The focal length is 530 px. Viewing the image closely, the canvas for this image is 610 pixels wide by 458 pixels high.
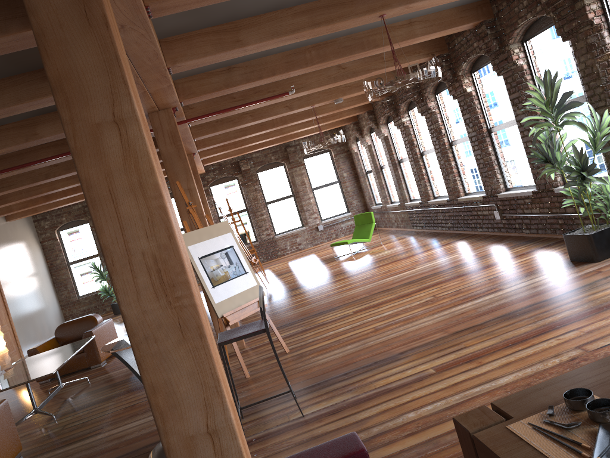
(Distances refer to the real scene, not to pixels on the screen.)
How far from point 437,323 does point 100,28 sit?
4.15 metres

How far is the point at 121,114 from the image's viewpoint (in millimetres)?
2091

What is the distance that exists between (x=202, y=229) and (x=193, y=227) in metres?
0.76

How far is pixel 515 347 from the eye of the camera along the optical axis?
4.01 meters

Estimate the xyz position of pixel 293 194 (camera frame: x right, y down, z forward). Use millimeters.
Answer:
(-354, -301, 16102)

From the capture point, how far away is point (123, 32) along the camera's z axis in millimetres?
3815

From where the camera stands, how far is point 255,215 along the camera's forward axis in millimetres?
15771

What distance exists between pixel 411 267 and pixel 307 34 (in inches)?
172

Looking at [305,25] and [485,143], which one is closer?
[305,25]

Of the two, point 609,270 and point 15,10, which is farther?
point 609,270

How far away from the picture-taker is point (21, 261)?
1313cm

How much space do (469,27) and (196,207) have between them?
443 centimetres

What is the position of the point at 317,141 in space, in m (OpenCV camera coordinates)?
(0.22, -1.13, 9.41)

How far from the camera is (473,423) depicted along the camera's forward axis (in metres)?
2.00

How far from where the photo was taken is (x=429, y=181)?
1139 cm

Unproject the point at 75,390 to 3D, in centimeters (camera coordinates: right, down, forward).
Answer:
(-304, 246, 698)

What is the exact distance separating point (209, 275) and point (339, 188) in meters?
11.1

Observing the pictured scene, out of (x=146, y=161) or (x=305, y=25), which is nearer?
(x=146, y=161)

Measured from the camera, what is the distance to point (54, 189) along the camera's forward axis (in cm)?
1036

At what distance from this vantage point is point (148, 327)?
2082 mm

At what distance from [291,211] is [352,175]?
221 centimetres

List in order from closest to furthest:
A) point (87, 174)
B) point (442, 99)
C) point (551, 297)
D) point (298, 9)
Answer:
point (87, 174)
point (551, 297)
point (298, 9)
point (442, 99)

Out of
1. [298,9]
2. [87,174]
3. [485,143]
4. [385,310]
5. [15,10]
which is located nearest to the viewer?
[87,174]
